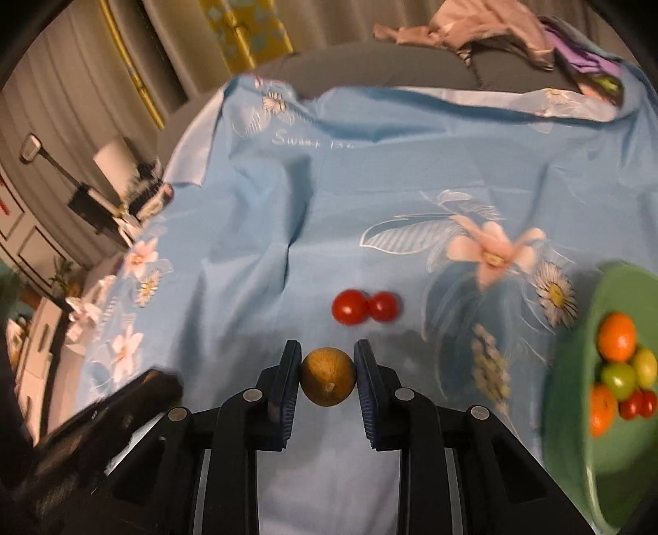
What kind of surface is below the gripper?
It is a light blue cloth printed with flowers.
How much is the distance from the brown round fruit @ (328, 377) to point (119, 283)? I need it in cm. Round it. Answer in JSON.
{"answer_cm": 50}
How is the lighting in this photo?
The light is soft and fairly dim, with gentle shadows on the cloth.
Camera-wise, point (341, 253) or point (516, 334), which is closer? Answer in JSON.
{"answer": "point (516, 334)"}
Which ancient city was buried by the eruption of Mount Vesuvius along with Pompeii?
Herculaneum
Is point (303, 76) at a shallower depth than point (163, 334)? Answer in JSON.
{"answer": false}
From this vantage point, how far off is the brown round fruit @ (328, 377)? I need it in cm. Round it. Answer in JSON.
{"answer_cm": 10}
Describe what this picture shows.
A black gripper holds a small round brownish-yellow object above a blue floral cloth, with two small red fruits on the cloth and a green bowl of colourful fruits to the right.
